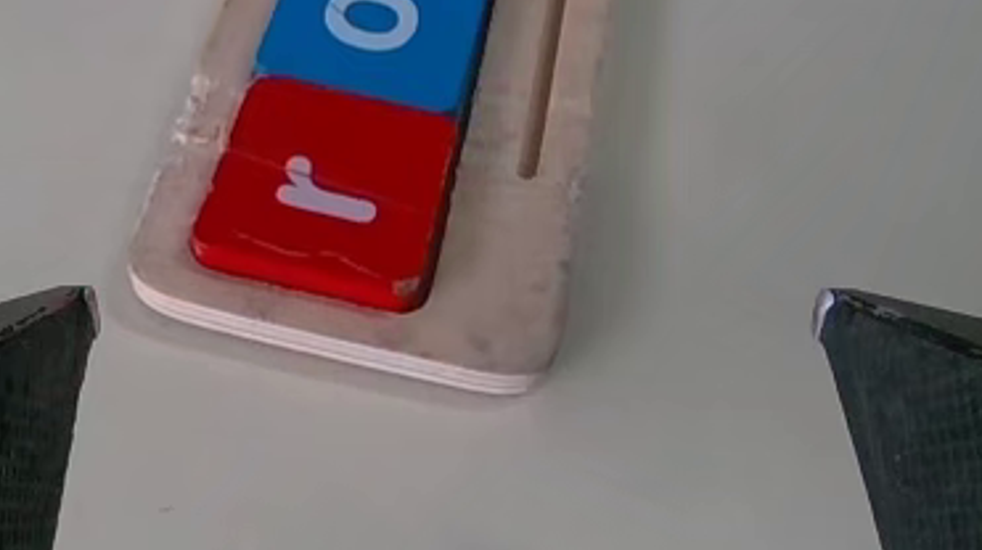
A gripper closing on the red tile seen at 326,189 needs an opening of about 0.031 metres.
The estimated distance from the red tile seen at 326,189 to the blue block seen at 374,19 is 0.031 metres.
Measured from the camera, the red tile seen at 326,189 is 0.141 metres away.
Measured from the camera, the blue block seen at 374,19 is 0.155 metres away.
